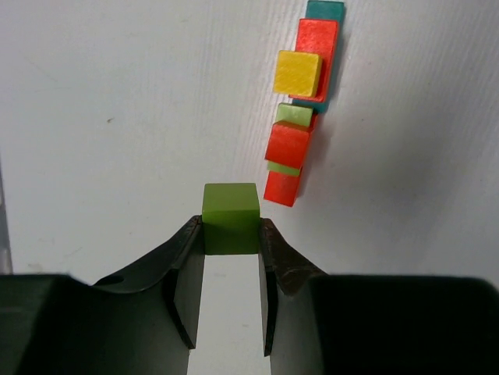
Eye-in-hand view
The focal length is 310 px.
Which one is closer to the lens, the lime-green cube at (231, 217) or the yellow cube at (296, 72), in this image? the lime-green cube
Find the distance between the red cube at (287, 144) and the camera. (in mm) approximately 198 millimeters
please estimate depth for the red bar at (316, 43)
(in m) approximately 0.20 meters
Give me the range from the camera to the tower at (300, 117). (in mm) approximately 215 millimeters
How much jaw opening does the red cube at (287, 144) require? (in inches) approximately 1 inch
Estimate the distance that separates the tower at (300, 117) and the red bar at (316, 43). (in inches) approximately 2 inches
